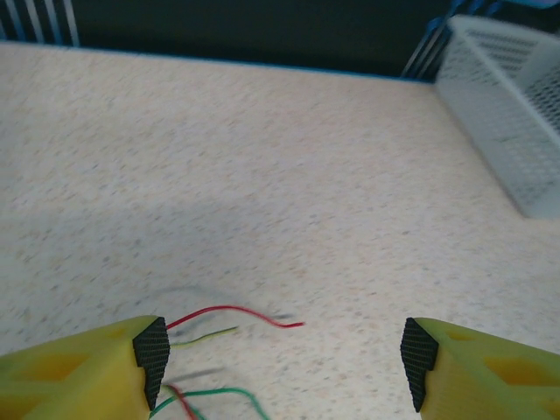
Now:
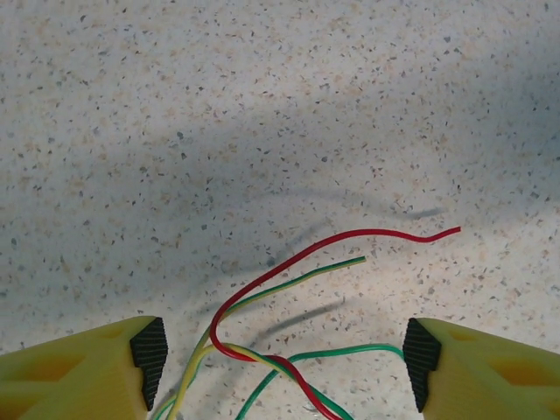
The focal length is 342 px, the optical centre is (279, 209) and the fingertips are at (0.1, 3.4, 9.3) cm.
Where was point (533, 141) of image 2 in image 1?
[359, 280]
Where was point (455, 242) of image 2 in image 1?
[305, 337]
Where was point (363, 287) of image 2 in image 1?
[239, 359]
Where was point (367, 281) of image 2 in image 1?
[242, 355]
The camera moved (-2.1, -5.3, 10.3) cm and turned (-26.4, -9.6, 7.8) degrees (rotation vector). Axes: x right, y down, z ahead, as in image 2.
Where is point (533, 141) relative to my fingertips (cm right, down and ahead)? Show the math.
Same point in image 1: (359, 280)
Lens distortion: small
Without the rotation = (359, 280) rotated by (26.4, 9.6, -7.8) degrees = (424, 102)
Parallax in x = 424 − 533 = -109 px
Pixels from centre = 424 − 279 = 145 px
Depth = (focal length × move right − pixels from centre × move ahead) ÷ parallax = (342 × (-2.1) − 145 × 10.3) ÷ (-109) = (-718.2 − 1493.5) ÷ (-109) = -2211.7 ÷ (-109) = 20.3 cm
Right of the camera ≈ 15.3 cm
Down from the camera ≈ -4.1 cm
From the fingertips = (right, down, depth) − fingertips = (15.3, -4.1, 20.3) − (0.1, 3.4, 9.3) = (15.2, -7.5, 11.0) cm
Would the fingertips close on that exact spot? no
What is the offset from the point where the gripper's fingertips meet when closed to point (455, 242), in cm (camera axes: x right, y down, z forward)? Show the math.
Same point in image 1: (305, 337)
Lens distortion: small
Without the rotation = (305, 337) rotated by (26.4, 9.6, -7.8) degrees = (368, 167)
Parallax in x = 368 − 455 = -87 px
Pixels from centre = 368 − 279 = 89 px
Depth = (focal length × move right − pixels from centre × move ahead) ÷ parallax = (342 × (-2.1) − 89 × 10.3) ÷ (-87) = (-718.2 − 916.7) ÷ (-87) = -1634.9 ÷ (-87) = 18.8 cm
Right of the camera = (x − centre x) × depth ÷ focal length = (455 − 279) × 18.8 ÷ 342 = 9.7 cm
Down from the camera = (y − centre y) × depth ÷ focal length = (242 − 209) × 18.8 ÷ 342 = 1.8 cm
From the fingertips = (right, down, depth) − fingertips = (9.7, 1.8, 18.8) − (0.1, 3.4, 9.3) = (9.6, -1.6, 9.5) cm
Would the fingertips close on that exact spot? no
